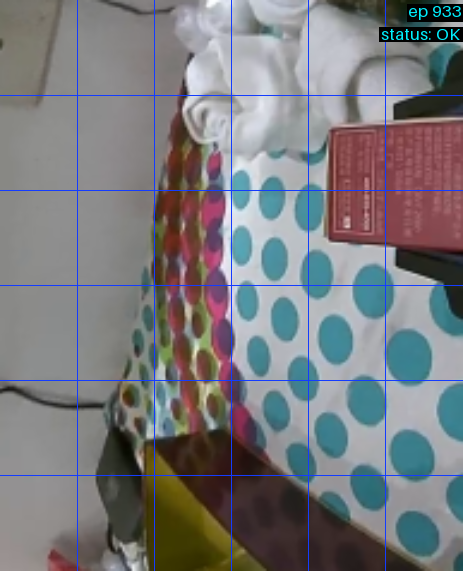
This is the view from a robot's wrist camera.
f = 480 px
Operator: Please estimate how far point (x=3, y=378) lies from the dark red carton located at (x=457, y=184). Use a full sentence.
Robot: The estimated distance from the dark red carton located at (x=457, y=184) to point (x=3, y=378) is 46.1 centimetres.
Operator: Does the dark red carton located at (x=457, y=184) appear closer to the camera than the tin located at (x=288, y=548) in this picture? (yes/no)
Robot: yes
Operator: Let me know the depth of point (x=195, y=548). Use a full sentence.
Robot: From where the picture was taken, point (x=195, y=548) is about 34.2 centimetres away.
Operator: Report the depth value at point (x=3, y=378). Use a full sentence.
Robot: The z-distance from the camera to point (x=3, y=378) is 43.6 centimetres.
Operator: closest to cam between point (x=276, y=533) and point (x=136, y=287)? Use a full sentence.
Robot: When point (x=276, y=533) and point (x=136, y=287) are compared by distance to the camera, the closer is point (x=276, y=533).
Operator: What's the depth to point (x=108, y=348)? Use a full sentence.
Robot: The camera sees point (x=108, y=348) at a depth of 47.4 centimetres.
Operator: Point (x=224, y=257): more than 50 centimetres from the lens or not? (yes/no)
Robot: no
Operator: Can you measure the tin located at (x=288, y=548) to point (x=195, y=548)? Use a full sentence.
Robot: In the real scene, the tin located at (x=288, y=548) and point (x=195, y=548) are separated by 17.8 centimetres, point to point.
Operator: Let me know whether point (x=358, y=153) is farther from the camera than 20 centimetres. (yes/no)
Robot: no
